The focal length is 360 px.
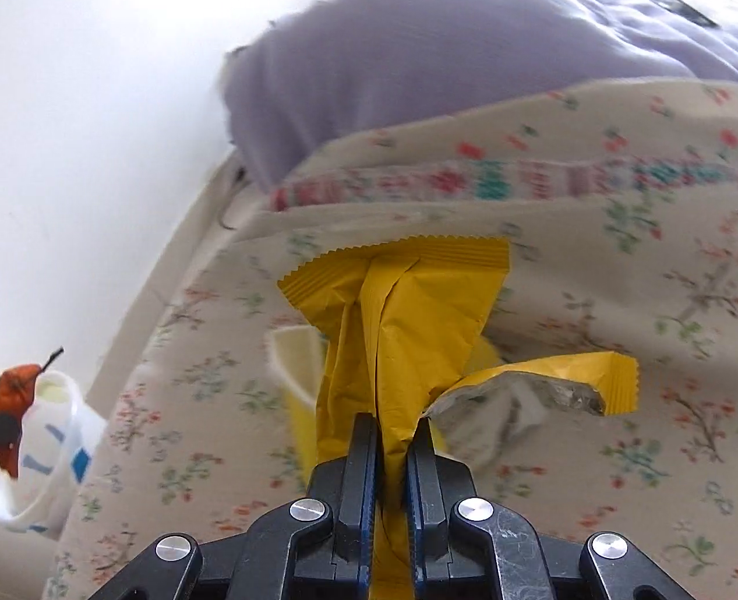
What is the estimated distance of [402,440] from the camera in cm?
9.7

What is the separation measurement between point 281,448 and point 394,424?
15.1 centimetres

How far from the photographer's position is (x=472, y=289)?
0.112m

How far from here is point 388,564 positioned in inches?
3.58

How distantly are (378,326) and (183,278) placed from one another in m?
0.904

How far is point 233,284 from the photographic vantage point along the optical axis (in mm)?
299

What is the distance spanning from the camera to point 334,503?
75mm

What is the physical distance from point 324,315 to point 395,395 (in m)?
0.041

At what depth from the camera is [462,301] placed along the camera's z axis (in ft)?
0.370

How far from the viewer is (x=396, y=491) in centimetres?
9.4

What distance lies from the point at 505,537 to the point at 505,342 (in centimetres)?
16.0

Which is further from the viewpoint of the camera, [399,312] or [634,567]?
[399,312]

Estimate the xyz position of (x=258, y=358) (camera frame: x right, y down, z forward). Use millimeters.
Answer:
(-81, 42, 269)

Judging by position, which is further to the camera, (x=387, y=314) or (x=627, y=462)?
(x=627, y=462)

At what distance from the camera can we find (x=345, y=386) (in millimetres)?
118

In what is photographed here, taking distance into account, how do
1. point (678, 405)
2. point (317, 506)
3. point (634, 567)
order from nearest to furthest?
point (634, 567)
point (317, 506)
point (678, 405)

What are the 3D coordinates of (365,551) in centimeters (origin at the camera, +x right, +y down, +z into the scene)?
(-0.1, 4.8, 6.1)

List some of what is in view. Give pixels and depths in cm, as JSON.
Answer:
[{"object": "torn yellow snack wrapper", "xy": [408, 324], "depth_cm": 10.8}]
